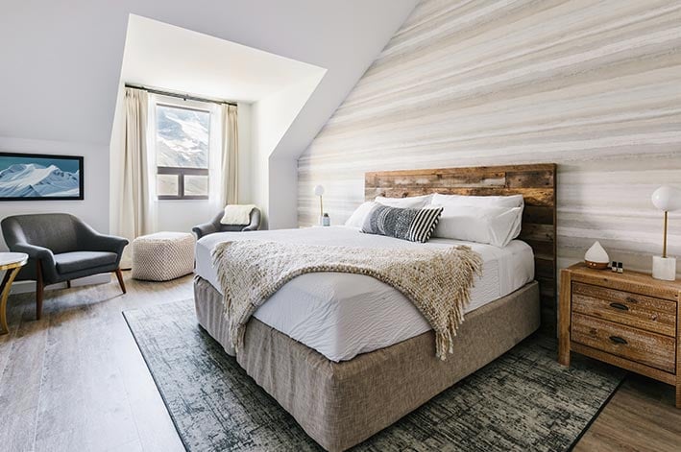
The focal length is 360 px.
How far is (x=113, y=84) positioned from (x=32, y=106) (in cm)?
81

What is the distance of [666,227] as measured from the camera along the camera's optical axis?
204 cm

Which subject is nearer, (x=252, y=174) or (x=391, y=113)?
(x=391, y=113)

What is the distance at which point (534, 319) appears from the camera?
265 cm

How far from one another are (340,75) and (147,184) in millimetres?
3169

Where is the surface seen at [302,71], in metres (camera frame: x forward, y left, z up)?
(4.37, 0.47, 1.90)

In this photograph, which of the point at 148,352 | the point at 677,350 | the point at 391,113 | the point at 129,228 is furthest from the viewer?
the point at 129,228

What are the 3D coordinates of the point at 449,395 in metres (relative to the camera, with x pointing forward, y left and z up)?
(1.91, -0.58, -0.91)

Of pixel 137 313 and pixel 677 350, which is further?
pixel 137 313

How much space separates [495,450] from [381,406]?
508mm

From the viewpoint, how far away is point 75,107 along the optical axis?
361 centimetres

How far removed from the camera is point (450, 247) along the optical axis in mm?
2260

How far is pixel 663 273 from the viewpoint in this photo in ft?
6.52

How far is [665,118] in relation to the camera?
2.16m

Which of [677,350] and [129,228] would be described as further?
[129,228]

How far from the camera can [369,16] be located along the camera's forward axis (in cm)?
365

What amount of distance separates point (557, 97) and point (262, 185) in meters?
4.24

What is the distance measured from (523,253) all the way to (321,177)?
10.5 feet

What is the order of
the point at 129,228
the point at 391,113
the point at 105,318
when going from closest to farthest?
1. the point at 105,318
2. the point at 391,113
3. the point at 129,228

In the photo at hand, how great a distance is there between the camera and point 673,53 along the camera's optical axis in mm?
2111

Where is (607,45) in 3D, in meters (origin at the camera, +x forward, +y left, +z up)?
(2.36, -1.77, 1.20)

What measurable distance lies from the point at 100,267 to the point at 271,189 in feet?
8.46

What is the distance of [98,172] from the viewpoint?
13.9 feet
